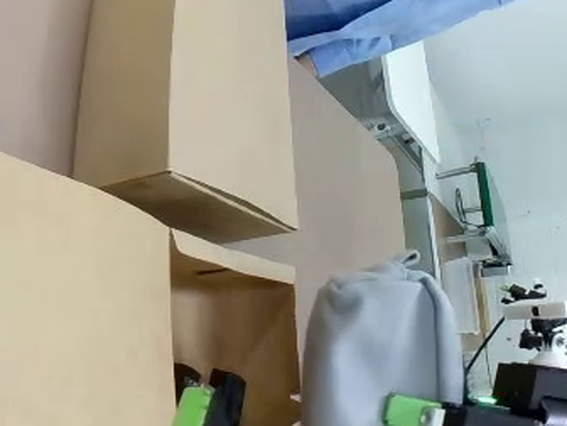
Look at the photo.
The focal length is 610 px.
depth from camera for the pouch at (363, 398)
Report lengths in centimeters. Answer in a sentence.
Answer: Relative to the camera, the pouch at (363, 398) sits at a depth of 40.7cm.
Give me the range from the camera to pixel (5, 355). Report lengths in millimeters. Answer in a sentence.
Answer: Seen from the camera, pixel (5, 355) lies at a depth of 208mm.
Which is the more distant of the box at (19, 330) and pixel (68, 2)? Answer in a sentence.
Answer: Measured from the camera, the farther of the box at (19, 330) and pixel (68, 2) is pixel (68, 2).
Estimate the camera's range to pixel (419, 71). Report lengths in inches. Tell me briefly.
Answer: Measured from the camera, pixel (419, 71) is 72.8in away.
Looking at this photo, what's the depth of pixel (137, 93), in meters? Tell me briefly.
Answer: In this image, the depth of pixel (137, 93) is roughly 0.394m.
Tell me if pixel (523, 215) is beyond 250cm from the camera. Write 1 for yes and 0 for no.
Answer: 1
